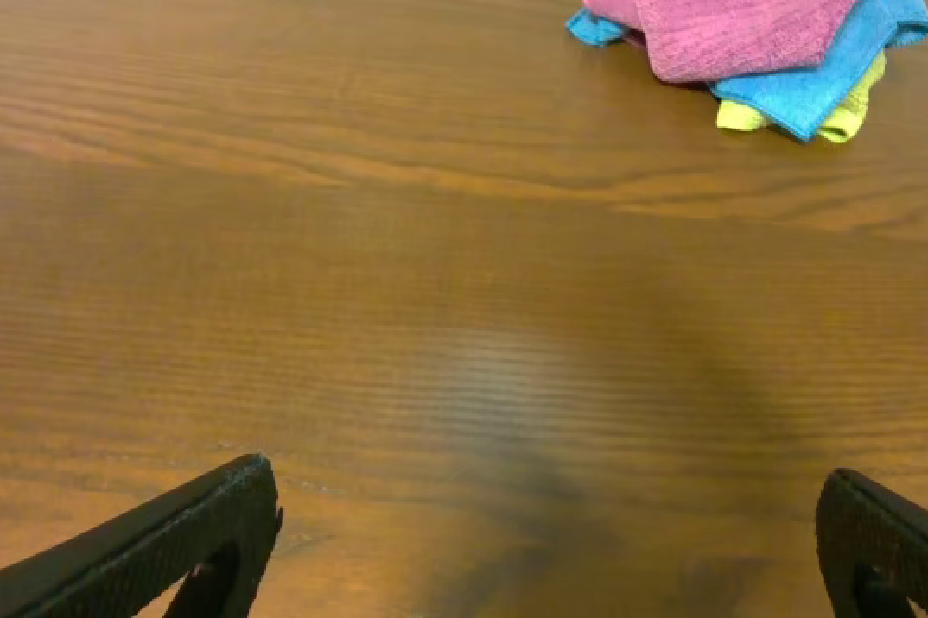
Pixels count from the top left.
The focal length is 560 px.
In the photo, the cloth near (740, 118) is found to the right of the gripper.
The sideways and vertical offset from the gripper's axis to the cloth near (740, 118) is 125 millimeters right and 31 millimeters up.
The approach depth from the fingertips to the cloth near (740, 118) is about 308 millimeters.
